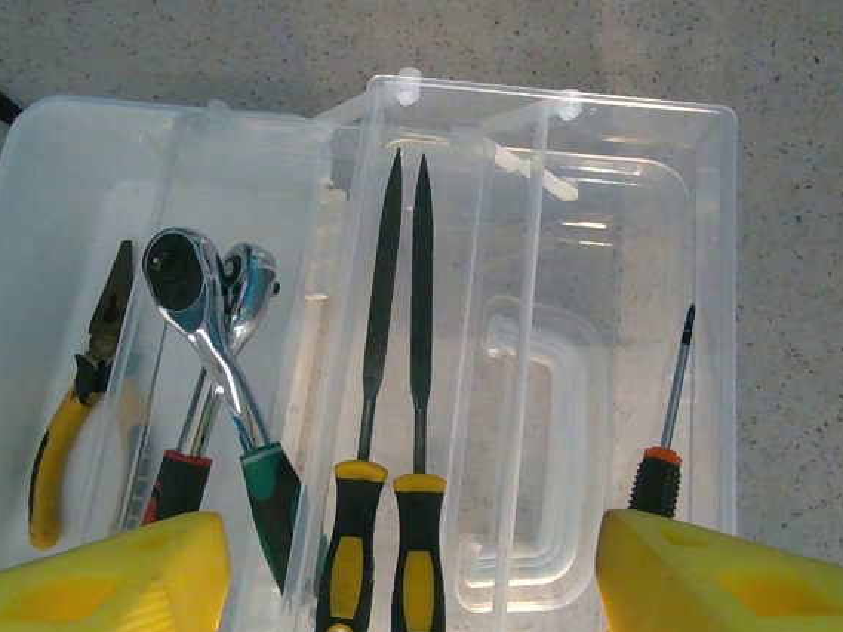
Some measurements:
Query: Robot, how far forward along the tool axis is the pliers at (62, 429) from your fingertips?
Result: 17.2 cm.
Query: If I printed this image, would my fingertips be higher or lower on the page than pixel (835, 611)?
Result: Higher.
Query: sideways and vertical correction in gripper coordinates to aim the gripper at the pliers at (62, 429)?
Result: Left 17.6 cm, then down 10.6 cm.
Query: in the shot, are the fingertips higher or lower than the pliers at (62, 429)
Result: Lower.
